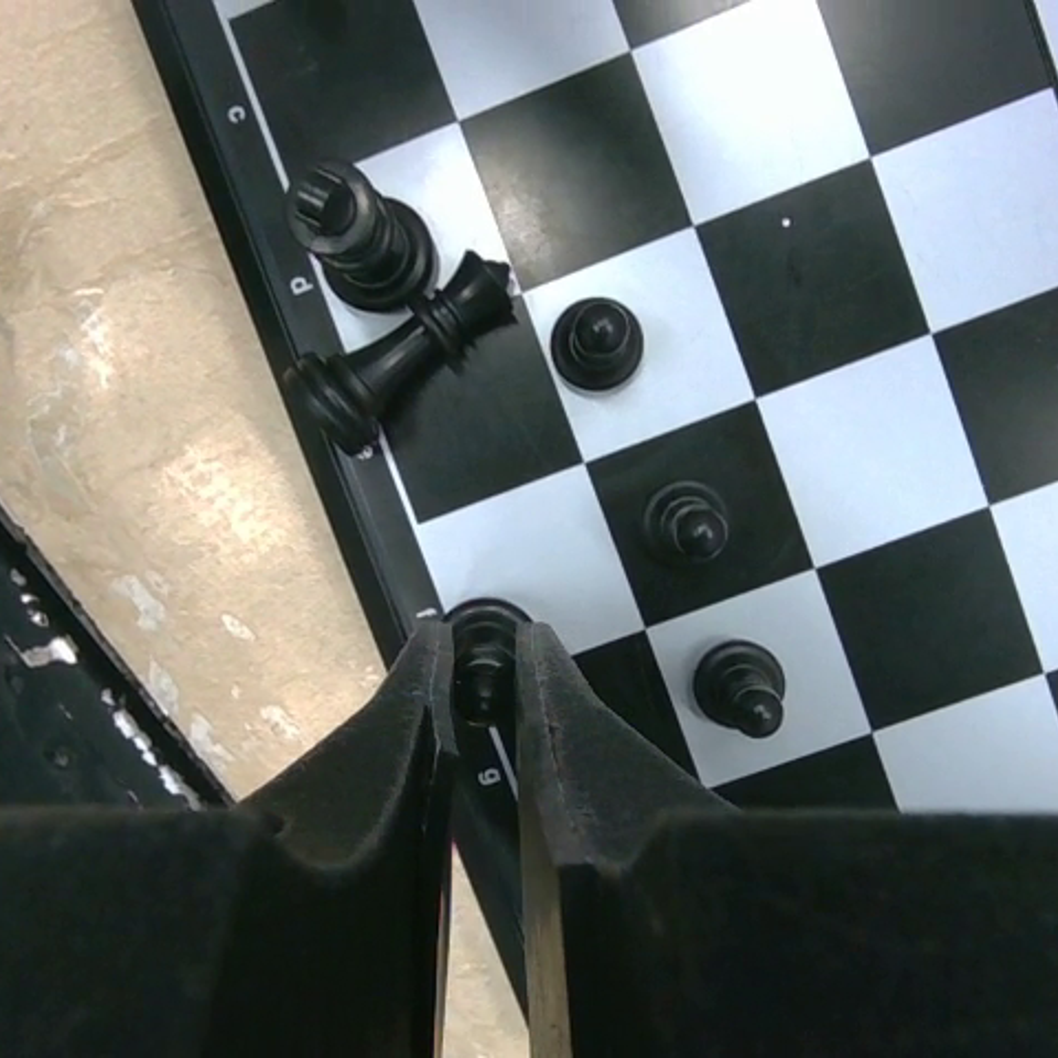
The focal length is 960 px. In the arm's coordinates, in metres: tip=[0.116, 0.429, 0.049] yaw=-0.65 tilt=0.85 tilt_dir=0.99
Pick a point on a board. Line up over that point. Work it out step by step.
Board: pixel (911, 221)
Going straight down, the gripper lands at: (498, 622)
Offset right in the image ≈ 0.072 m
Offset up in the image ≈ 0.069 m
Image right, in the arm's axes = (cos(yaw), sin(yaw)) = (cos(-0.65), sin(-0.65)) = (0.796, -0.605)
Image up, in the arm's axes = (-sin(yaw), cos(yaw)) = (0.605, 0.796)
Move = offset right * image right + offset up * image up = 0.072 * (0.796, -0.605) + 0.069 * (0.605, 0.796) = (0.099, 0.011) m
New position = tip + move = (0.116, 0.429) + (0.099, 0.011) = (0.215, 0.440) m
Distance to move = sqrt(0.099^2 + 0.011^2) = 0.100 m
Already lined up (within 0.02 m)? 0.100 >= 0.02, so no
